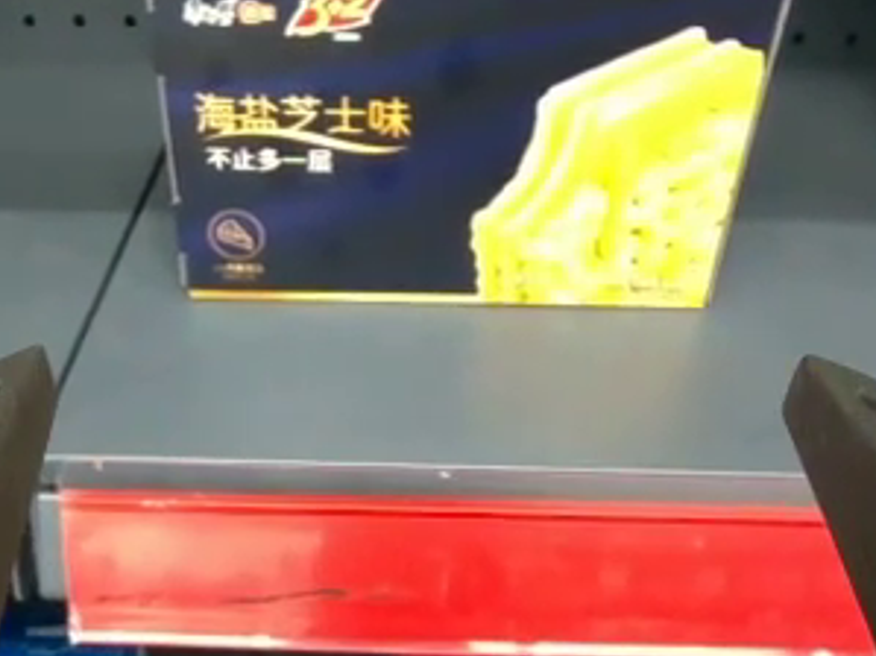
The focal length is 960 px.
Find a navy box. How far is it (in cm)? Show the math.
Location: (470, 136)
Edge pixels: (159, 95), (762, 107)
Span in the image = sqrt((762 - 159)^2 + (107 - 95)^2) = 603 px
True span ≈ 17.0 cm
Depth = focal length * true span / span in the image = 960 * 17.0 / 603 = 27.1 cm
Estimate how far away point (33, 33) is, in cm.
46.9
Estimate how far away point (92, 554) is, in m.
0.255
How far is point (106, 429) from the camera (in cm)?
26.3
